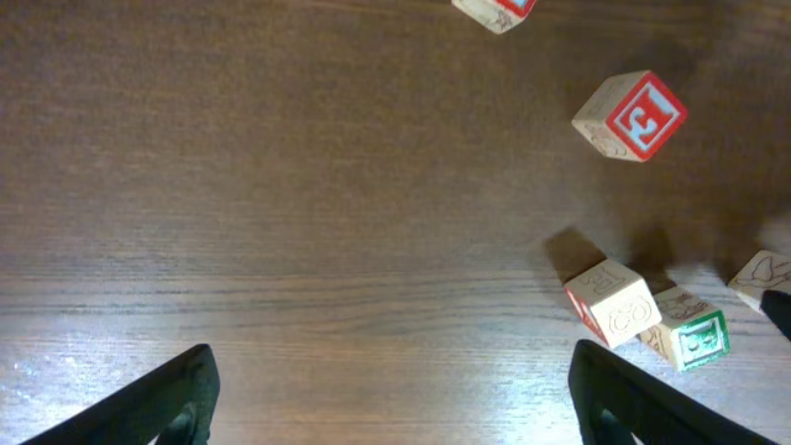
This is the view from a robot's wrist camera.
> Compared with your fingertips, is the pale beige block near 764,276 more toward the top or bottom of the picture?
Top
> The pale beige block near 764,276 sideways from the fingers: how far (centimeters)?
22 centimeters right
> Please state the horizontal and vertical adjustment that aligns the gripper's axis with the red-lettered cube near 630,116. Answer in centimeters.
11 centimeters right; 4 centimeters up
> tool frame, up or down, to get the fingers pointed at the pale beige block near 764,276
Down
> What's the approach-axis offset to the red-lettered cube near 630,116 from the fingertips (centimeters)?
11 centimeters
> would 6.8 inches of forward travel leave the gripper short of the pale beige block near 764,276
Nope
